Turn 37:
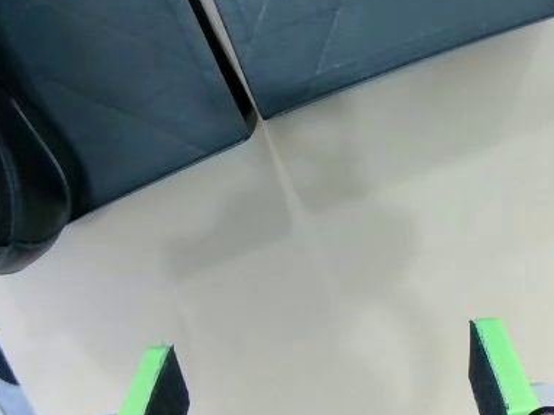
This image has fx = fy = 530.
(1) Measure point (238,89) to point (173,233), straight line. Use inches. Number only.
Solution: 4.7
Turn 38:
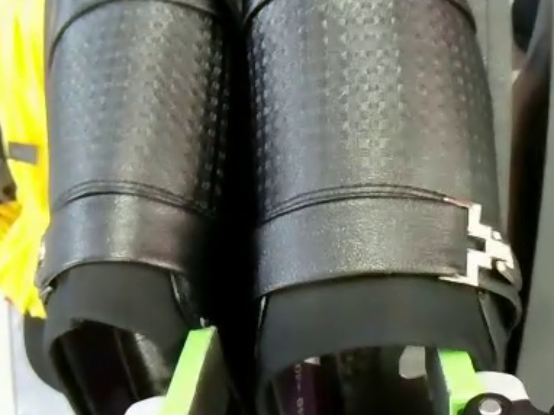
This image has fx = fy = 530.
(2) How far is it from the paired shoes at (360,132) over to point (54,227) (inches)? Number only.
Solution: 4.0
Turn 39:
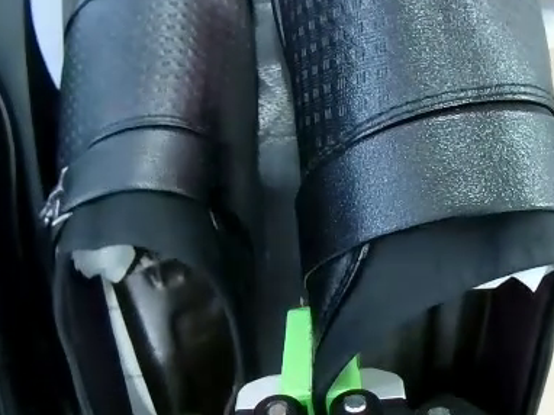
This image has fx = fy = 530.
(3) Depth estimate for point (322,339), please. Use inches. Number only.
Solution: 4.3
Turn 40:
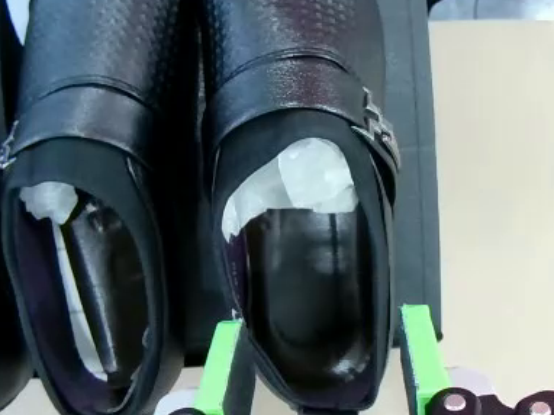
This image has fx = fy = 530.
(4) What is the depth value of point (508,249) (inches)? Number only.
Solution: 13.6
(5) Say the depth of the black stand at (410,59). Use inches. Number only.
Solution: 10.1
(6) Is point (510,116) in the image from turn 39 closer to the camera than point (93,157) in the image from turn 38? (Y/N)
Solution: Y
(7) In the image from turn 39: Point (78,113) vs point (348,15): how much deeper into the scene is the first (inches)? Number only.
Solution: 2.9
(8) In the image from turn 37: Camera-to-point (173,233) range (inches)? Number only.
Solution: 13.8
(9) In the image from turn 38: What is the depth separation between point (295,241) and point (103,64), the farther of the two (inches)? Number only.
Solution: 1.3
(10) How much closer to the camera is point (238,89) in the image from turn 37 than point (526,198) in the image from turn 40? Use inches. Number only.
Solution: 2.6
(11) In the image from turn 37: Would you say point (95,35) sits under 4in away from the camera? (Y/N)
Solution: N
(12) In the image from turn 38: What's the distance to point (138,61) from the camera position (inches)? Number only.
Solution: 6.7
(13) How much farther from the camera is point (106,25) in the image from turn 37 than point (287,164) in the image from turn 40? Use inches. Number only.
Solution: 3.5
